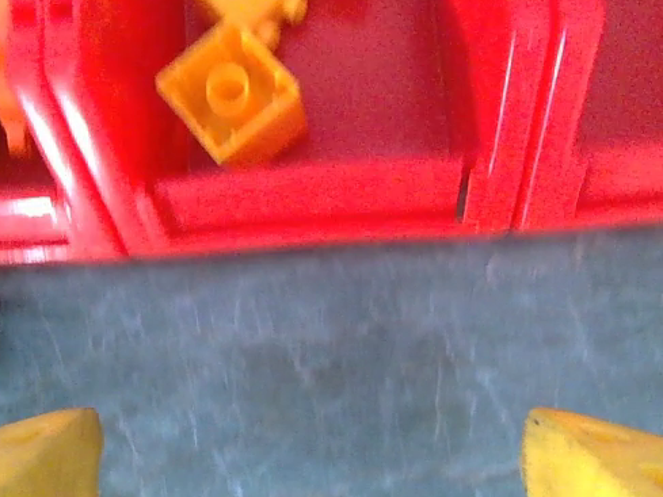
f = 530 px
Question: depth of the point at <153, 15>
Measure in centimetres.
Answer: 17.2

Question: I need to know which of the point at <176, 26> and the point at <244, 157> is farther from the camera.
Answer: point at <176, 26>

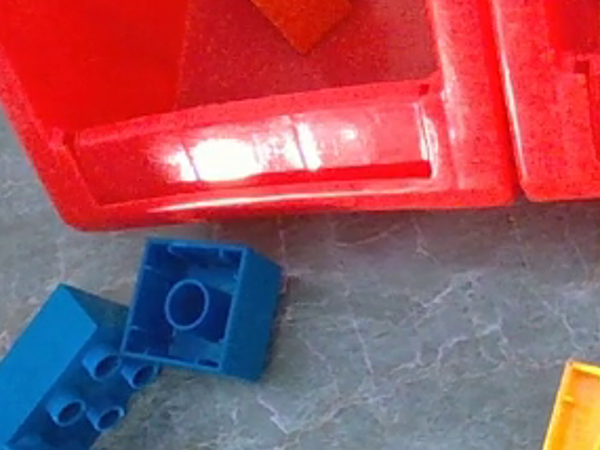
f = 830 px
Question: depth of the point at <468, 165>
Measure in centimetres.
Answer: 16.7

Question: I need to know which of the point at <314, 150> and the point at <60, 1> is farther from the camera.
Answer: point at <60, 1>

